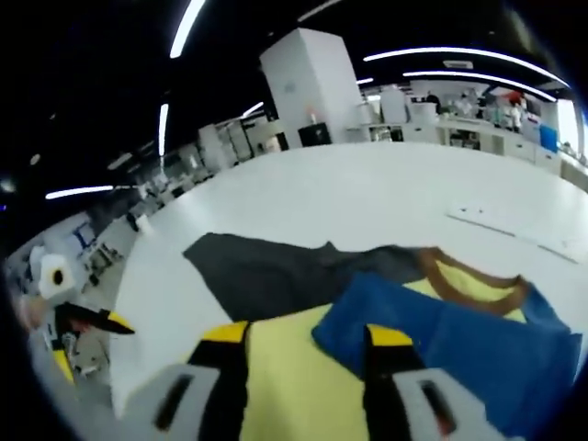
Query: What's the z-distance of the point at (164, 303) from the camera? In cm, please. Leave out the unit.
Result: 24.4
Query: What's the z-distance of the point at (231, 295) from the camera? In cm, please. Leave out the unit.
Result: 22.9
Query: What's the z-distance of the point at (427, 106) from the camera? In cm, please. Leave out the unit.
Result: 136.6
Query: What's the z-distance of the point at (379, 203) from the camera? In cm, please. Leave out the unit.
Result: 32.8
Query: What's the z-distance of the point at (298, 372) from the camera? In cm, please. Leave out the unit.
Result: 12.6
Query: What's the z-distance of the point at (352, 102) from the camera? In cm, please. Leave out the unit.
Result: 232.6
